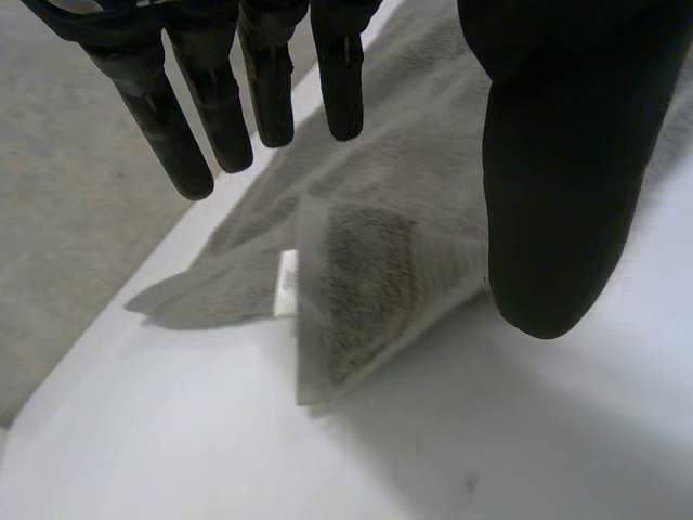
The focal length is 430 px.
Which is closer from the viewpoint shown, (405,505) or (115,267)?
(405,505)

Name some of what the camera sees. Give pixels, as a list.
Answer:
- small white label [287,284]

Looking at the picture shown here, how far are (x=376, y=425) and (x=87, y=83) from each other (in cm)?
59.3

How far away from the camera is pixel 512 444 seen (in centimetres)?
13.7

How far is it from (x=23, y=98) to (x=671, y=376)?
672 mm

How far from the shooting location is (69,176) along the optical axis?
0.555 meters

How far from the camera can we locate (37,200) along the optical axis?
54.1cm

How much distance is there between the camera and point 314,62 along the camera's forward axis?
0.708m

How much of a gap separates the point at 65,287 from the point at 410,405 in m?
0.579

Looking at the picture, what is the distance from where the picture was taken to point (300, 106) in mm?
622

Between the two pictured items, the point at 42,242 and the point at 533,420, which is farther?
the point at 42,242

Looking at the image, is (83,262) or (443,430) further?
(83,262)

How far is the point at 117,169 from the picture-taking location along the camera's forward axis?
584mm

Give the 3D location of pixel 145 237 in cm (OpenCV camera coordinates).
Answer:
(-29.5, -3.8, 61.8)

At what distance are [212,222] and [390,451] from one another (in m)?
0.461

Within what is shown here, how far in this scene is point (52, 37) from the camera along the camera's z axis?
1.708ft

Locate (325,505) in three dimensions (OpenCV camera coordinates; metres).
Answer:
(-0.009, 0.094, 0.165)

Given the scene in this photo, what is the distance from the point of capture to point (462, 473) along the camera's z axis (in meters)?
0.141
